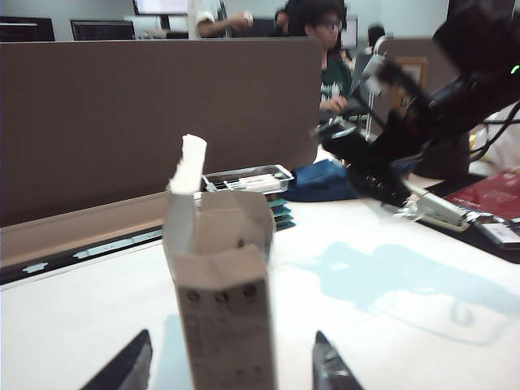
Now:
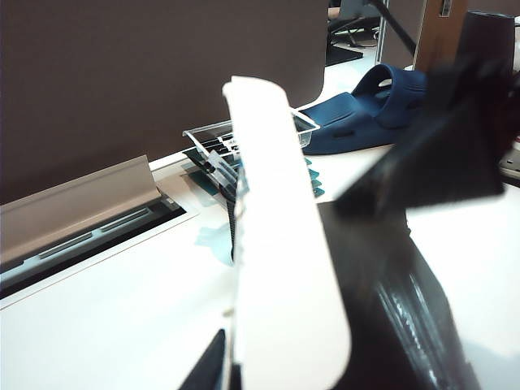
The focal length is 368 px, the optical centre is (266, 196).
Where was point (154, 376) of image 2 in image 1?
[152, 311]
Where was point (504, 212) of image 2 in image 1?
[420, 247]
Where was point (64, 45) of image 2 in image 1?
[131, 115]
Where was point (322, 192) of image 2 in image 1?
[294, 224]
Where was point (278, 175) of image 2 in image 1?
[190, 157]
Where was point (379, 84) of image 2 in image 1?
hidden
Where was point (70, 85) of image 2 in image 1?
[131, 140]
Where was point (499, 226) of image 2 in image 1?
[411, 254]
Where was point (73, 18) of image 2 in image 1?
[139, 100]
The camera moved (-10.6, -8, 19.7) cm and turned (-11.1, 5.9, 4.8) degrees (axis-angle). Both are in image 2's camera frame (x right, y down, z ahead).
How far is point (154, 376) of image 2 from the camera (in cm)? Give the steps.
Match in image 1: (152, 311)
Lens distortion: small
Without the rotation = (152, 311) rotated by (11.1, -5.9, -4.8) degrees = (122, 250)
Disparity in y = 250 − 376 = -126 px
Pixels from centre = 250 − 196 = 54 px
Depth = (focal length × move down − pixels from centre × move ahead) ÷ disparity = (368 × (-8) − 54 × 19.7) ÷ (-126) = (-2944 − 1063.8) ÷ (-126) = -4007.8 ÷ (-126) = 31.8 cm
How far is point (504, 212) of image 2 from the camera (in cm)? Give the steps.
Match in image 1: (420, 247)
Lens distortion: small
Without the rotation = (420, 247) rotated by (11.1, -5.9, -4.8) degrees = (377, 164)
Disparity in x = 377 − 504 = -127 px
Pixels from centre = 377 − 266 = 111 px
Depth = (focal length × move right − pixels from centre × move ahead) ÷ disparity = (368 × (-10.6) − 111 × 19.7) ÷ (-127) = (-3900.8 − 2186.7) ÷ (-127) = -6087.5 ÷ (-127) = 47.9 cm
